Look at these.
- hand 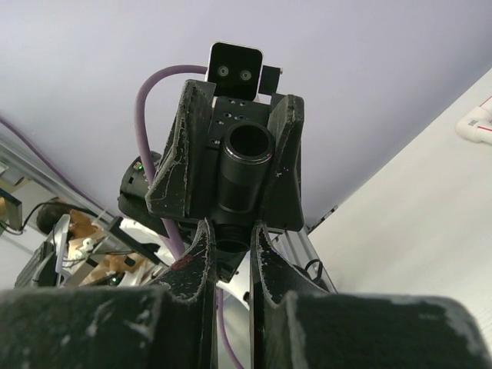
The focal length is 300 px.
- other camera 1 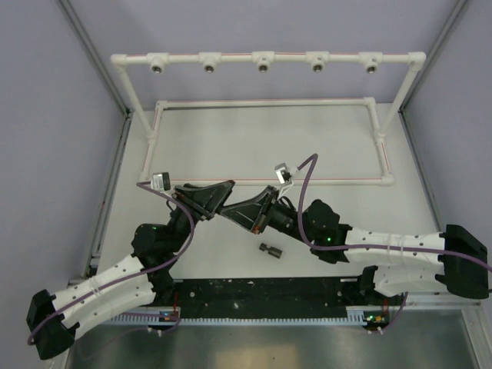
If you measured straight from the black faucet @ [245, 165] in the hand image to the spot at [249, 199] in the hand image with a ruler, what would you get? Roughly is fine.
2 cm.
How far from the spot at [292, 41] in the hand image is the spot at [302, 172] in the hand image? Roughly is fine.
28 cm.
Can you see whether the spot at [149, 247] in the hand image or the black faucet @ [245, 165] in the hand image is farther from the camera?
The spot at [149, 247] in the hand image.
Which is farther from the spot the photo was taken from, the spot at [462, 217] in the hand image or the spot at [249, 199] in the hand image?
The spot at [462, 217] in the hand image.
